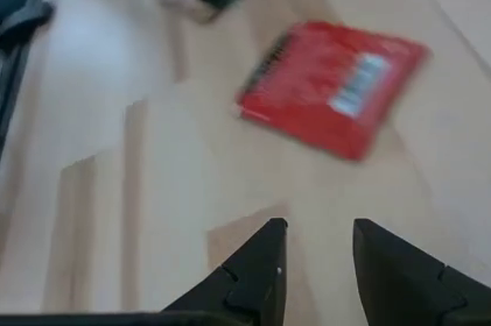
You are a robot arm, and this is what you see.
How far left or right, up or down, and forward or back must the fingertips move to reach the red sachet near (331, 75) (millimetres)? Roughly is fine. Reply in plain English. -> 11 mm right, 35 mm up and 80 mm forward to get there.
